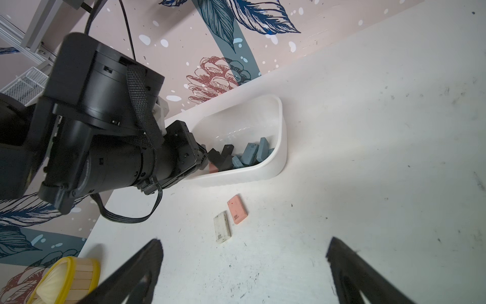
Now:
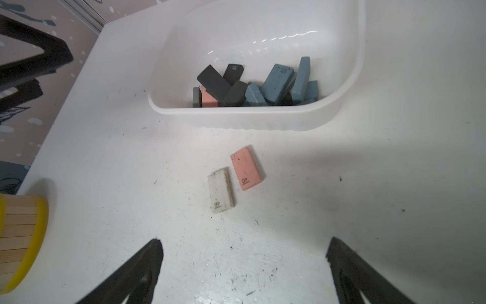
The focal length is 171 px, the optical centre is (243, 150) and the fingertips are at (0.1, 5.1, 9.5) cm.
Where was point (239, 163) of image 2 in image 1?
[232, 206]
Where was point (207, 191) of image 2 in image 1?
[213, 229]
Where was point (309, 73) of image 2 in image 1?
[268, 145]
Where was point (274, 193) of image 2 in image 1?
[254, 222]
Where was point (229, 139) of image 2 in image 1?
[226, 192]
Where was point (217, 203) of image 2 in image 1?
[219, 235]
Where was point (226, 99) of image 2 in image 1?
[222, 167]
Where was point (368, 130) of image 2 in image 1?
[304, 173]
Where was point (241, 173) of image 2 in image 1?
[234, 212]
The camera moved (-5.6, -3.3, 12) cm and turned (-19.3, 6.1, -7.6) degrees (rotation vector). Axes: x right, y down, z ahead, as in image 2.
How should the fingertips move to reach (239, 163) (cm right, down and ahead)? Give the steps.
Same point in image 1: (232, 206)
Lens distortion: small
Corrected for the turn = (232, 206) rotated by (19.3, -6.1, 7.6) degrees = (211, 144)
Parallax in x = 211 - 239 = -28 px
Pixels from centre = 211 - 243 = -32 px
Depth = (focal length * move right - pixels from centre * move ahead) / parallax = (171 * (-5.6) - (-32) * 12) / (-28) = (-957.6 - (-384)) / (-28) = -573.6 / (-28) = 20.5 cm
Right of the camera ≈ -0.5 cm
Down from the camera ≈ 1.4 cm
Offset = (right, down, depth) - fingertips = (-0.5, 1.4, 20.5) - (0.1, 5.1, 9.5) = (-0.6, -3.7, 11.0) cm
If I closed now, would that point be between the fingertips? no
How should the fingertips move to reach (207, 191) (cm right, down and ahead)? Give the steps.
Same point in image 1: (213, 229)
Lens distortion: small, but non-square pixels can throw off triangulation
Depth ≈ 22.2 cm
Right of the camera ≈ -4.7 cm
Down from the camera ≈ 5.0 cm
Offset = (right, down, depth) - fingertips = (-4.7, 5.0, 22.2) - (0.1, 5.1, 9.5) = (-4.8, -0.1, 12.7) cm
If I closed now, would that point be between the fingertips? no
